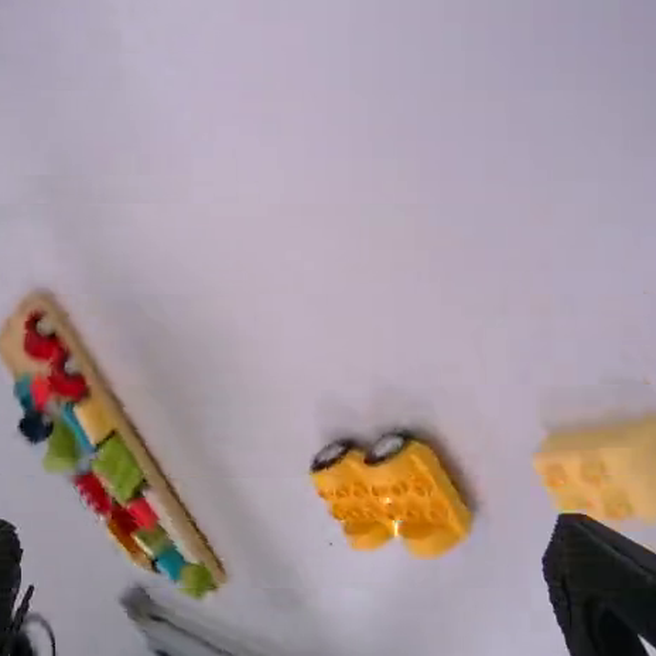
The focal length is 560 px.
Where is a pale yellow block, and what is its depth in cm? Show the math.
Position in the image: (622, 470)
Edges: (612, 423), (630, 517)
Apparent span = √((630 − 612)² + (517 − 423)²) = 96 px
Physical span ≈ 3.6 cm
Depth = focal length × physical span ÷ apparent span = 560 × 3.6 ÷ 96 = 21.0 cm
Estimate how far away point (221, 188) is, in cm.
32.4
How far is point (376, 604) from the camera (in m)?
0.400
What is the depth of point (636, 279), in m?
0.189
